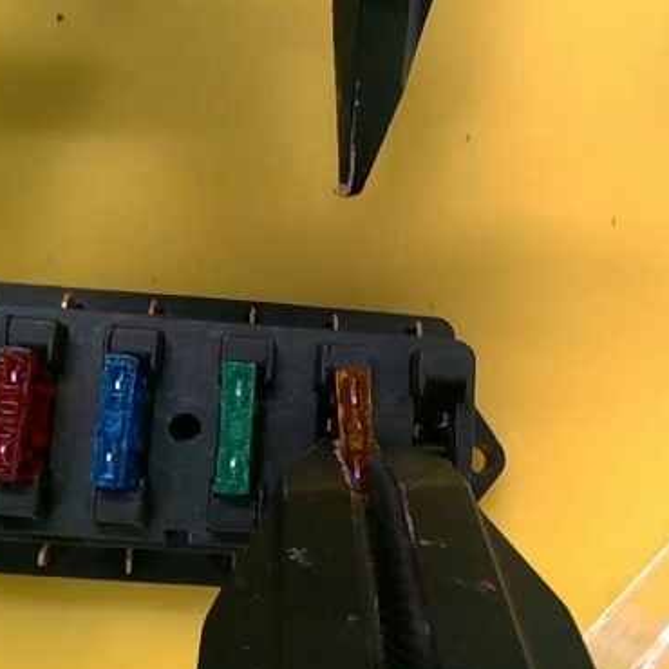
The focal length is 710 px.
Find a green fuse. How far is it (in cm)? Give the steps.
Location: (235, 427)
Opposite edges: (231, 497), (240, 361)
Apparent size = √((240 − 231)² + (497 − 361)²) = 136 px
True size ≈ 1.9 cm
Depth = focal length × true size ÷ apparent size = 710 × 1.9 ÷ 136 = 9.9 cm
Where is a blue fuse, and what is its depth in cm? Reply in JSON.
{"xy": [116, 420], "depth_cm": 10.0}
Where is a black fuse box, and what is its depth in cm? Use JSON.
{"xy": [185, 431], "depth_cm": 10.8}
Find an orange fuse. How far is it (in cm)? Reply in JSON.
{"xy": [349, 400], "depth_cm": 10.6}
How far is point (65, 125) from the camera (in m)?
0.13
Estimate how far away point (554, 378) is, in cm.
13.5
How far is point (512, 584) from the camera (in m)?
0.07
